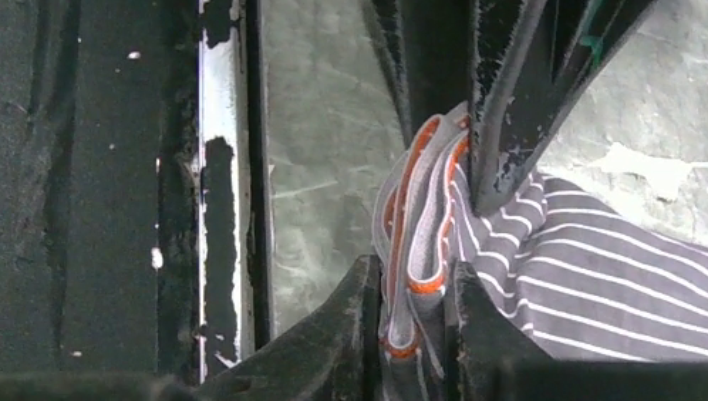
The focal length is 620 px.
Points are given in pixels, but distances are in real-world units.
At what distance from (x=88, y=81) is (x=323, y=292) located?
79mm

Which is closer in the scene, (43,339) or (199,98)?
(43,339)

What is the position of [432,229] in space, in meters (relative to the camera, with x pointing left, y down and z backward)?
(-0.019, 0.007, -0.143)

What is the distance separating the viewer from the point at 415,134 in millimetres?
161

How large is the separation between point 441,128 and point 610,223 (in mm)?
61

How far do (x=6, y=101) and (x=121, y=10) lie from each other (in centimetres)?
3.7

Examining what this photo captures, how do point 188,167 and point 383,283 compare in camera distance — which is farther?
point 188,167

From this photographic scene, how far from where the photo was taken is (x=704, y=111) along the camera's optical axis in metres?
0.21

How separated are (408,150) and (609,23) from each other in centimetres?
6.0

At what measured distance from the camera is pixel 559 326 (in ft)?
0.53

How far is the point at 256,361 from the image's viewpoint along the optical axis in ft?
0.30

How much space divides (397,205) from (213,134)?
0.177ft

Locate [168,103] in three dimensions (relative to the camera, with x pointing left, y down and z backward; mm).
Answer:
(47, -25, -169)

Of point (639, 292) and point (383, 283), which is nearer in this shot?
point (383, 283)

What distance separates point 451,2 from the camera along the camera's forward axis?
157 mm

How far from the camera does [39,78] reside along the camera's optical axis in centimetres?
16.3

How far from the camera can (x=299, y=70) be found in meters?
0.18

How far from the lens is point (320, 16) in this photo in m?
0.19

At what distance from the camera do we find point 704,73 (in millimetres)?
213

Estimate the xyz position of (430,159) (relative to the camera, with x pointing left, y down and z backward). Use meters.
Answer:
(-0.019, -0.010, -0.152)
